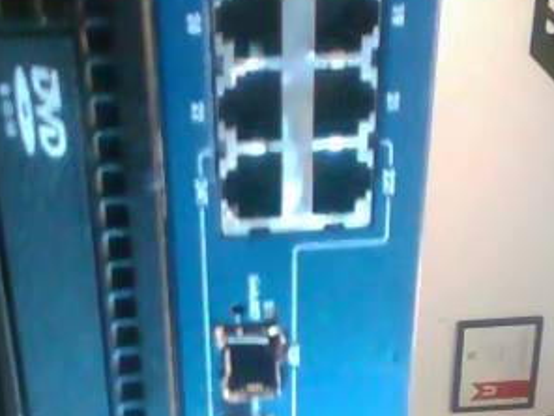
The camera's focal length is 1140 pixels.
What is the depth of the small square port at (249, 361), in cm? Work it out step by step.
Real size ≈ 1.1 cm
Edges: (223, 365), (284, 356)
Size in the image = √((284 − 223)² + (365 − 356)²) = 62 px
Depth = focal length × real size ÷ size in the image = 1140 × 1.1 ÷ 62 = 20.2 cm
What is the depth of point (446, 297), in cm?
270.9
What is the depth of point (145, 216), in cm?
17.8
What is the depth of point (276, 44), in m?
0.177
